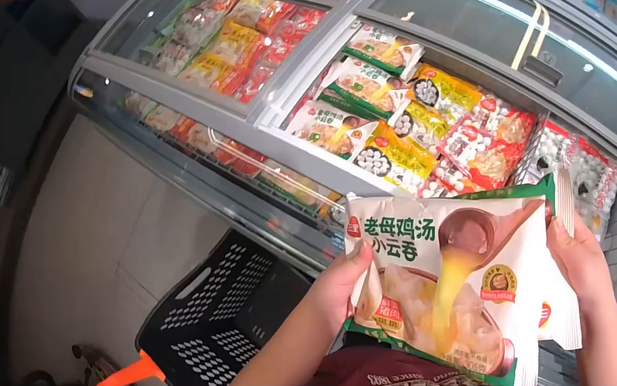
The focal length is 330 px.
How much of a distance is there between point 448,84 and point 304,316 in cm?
82.7

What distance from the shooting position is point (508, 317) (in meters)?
0.186

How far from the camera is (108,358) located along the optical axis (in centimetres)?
124.5

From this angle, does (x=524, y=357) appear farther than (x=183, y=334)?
No

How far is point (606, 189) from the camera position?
0.656 metres

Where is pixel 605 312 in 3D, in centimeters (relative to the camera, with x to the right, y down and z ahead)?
(25.1, 9.6, 18.0)

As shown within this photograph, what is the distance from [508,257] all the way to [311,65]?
1.617ft

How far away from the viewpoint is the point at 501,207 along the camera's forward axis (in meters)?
0.207

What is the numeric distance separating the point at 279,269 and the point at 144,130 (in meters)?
0.742

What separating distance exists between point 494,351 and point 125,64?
0.901 metres

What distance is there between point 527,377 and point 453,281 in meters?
0.100

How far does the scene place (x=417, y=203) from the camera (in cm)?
26.8

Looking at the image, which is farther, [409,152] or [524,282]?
[409,152]

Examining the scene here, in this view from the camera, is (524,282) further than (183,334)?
No

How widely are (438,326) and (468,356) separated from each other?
1.39 inches

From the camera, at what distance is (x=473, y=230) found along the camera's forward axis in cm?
22.1

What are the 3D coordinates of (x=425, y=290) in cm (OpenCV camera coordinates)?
(9.4, 7.9, 24.6)

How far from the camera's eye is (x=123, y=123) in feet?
2.828

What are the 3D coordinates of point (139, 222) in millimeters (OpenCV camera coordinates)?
(-895, 116, 1553)

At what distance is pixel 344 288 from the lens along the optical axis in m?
0.328

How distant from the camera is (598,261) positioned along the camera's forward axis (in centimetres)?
19.2
